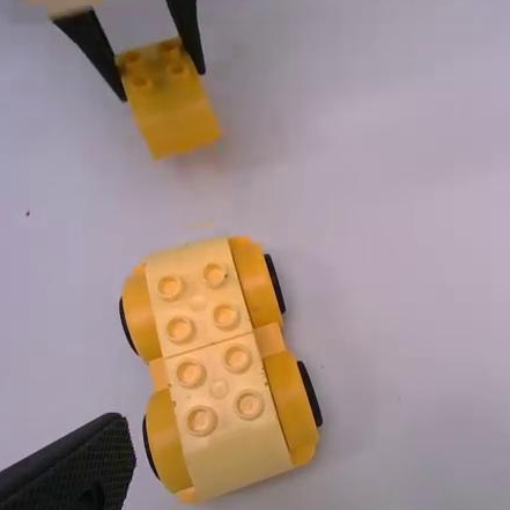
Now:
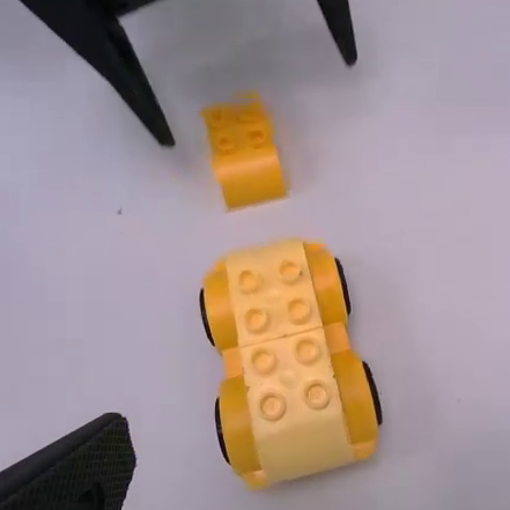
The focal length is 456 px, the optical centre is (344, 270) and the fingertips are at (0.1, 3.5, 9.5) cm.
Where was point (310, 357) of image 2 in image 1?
[240, 365]
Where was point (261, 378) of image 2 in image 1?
[189, 391]
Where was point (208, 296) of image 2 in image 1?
[128, 305]
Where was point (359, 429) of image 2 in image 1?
[296, 435]
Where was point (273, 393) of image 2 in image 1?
[202, 407]
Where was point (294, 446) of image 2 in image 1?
[227, 460]
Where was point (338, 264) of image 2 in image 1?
[268, 261]
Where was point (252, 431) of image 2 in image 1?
[181, 448]
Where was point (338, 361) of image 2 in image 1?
[271, 366]
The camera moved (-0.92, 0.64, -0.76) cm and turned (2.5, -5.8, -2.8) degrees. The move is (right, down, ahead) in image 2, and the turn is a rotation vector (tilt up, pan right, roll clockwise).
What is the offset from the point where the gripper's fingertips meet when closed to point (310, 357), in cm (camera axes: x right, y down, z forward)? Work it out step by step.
Same point in image 1: (240, 365)
Lens distortion: small
With the camera's turn undone = (240, 365) rotated by (-2.5, 5.8, 2.8) degrees = (282, 380)
Disparity in x = 282 − 310 = -28 px
Pixels from centre = 282 − 344 = -62 px
Depth = (focal length × move right − pixels from centre × move ahead) ÷ disparity = (456 × (-0.92) − (-62) × (-0.76)) ÷ (-28) = (-419.52 − 47.12) ÷ (-28) = -466.64 ÷ (-28) = 16.7 cm
Right of the camera = (x − centre x) × depth ÷ focal length = (310 − 344) × 16.7 ÷ 456 = -1.2 cm
Down from the camera = (y − centre y) × depth ÷ focal length = (357 − 270) × 16.7 ÷ 456 = 3.2 cm
From the fingertips = (right, down, depth) − fingertips = (-1.2, 3.2, 16.7) − (0.1, 3.5, 9.5) = (-1.3, -0.3, 7.2) cm
Between the fingers? no
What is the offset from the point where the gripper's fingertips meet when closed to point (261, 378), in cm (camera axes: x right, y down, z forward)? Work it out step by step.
Same point in image 1: (189, 391)
Lens distortion: small
With the camera's turn undone = (189, 391) rotated by (-2.5, 5.8, 2.8) degrees = (231, 402)
Disparity in x = 231 − 261 = -30 px
Pixels from centre = 231 − 344 = -113 px
Depth = (focal length × move right − pixels from centre × move ahead) ÷ disparity = (456 × (-0.92) − (-113) × (-0.76)) ÷ (-30) = (-419.52 − 85.88) ÷ (-30) = -505.4 ÷ (-30) = 16.8 cm
Right of the camera = (x − centre x) × depth ÷ focal length = (261 − 344) × 16.8 ÷ 456 = -3.1 cm
Down from the camera = (y − centre y) × depth ÷ focal length = (378 − 270) × 16.8 ÷ 456 = 4.0 cm
From the fingertips = (right, down, depth) − fingertips = (-3.1, 4.0, 16.8) − (0.1, 3.5, 9.5) = (-3.2, 0.5, 7.3) cm
Between the fingers? no
